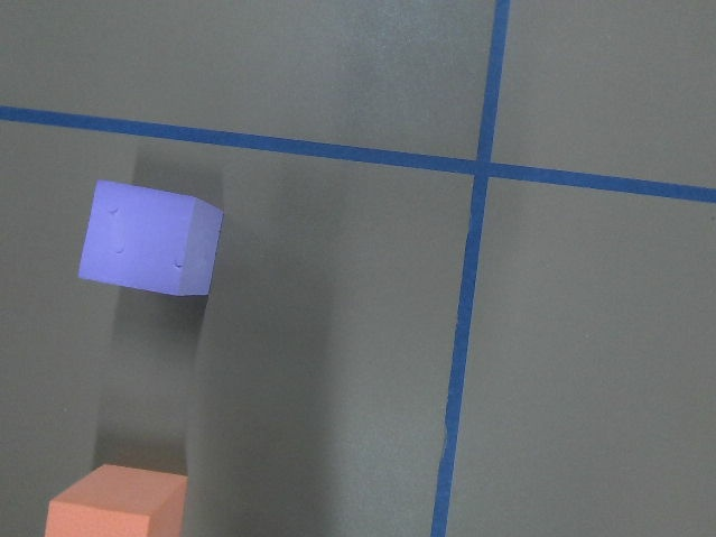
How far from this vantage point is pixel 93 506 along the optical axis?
0.306m

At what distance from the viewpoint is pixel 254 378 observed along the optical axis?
36.8 centimetres

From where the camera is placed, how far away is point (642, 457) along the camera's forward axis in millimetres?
361

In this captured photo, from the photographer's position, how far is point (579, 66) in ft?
1.222

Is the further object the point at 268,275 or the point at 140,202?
the point at 268,275

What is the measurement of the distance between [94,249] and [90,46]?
171 millimetres

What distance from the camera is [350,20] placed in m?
0.377

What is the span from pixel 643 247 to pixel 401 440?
0.220 metres

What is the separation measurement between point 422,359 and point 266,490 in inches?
5.67

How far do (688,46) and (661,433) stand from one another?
0.278 metres

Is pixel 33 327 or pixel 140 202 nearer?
pixel 140 202

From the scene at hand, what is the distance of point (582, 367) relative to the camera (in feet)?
1.195

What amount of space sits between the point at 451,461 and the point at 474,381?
0.058 metres

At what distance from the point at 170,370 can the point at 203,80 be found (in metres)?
0.211

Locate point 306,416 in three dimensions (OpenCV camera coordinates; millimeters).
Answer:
(-36, 105, 366)

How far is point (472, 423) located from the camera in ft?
1.195

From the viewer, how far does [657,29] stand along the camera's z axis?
37.2cm

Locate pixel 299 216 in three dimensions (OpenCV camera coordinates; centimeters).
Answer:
(-4.2, -3.7, 37.2)

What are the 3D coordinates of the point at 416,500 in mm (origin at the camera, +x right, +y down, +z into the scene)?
(41, 163, 363)

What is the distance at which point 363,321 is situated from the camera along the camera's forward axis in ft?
1.208
